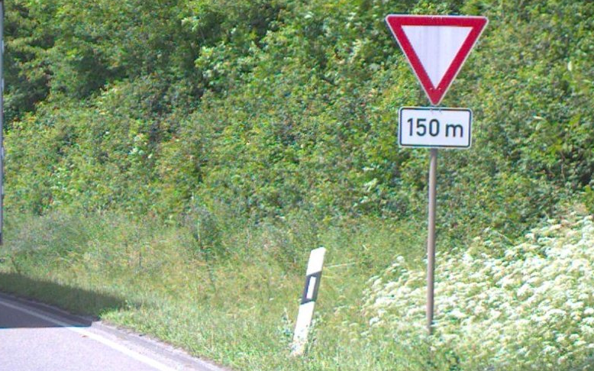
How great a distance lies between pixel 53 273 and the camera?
138 feet

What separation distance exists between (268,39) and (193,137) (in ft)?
8.83

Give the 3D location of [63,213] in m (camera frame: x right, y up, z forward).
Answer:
(-5.06, -0.60, 56.62)

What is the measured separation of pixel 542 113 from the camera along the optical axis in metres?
26.8

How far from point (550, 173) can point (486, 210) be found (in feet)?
7.00

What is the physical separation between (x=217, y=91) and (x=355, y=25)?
14.8 m

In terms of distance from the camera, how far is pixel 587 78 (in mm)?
26644

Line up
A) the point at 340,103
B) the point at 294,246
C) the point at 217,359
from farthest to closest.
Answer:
the point at 340,103 → the point at 294,246 → the point at 217,359

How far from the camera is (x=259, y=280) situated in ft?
111

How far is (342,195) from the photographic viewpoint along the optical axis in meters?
34.9

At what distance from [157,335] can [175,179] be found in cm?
2004

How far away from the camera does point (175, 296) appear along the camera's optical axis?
33127 mm

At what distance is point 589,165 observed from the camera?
2613cm

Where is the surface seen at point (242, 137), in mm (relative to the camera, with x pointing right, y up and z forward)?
(-893, 787, 43037)

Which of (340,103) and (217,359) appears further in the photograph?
(340,103)

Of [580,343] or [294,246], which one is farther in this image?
[294,246]

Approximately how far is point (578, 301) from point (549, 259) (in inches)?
192

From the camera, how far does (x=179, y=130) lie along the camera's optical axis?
5001 cm

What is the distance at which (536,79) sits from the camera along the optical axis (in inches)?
1112

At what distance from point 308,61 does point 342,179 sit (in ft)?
20.2

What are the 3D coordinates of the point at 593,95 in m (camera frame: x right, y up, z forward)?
(2.99, 0.90, 26.67)

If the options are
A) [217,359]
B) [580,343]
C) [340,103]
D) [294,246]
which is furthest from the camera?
[340,103]
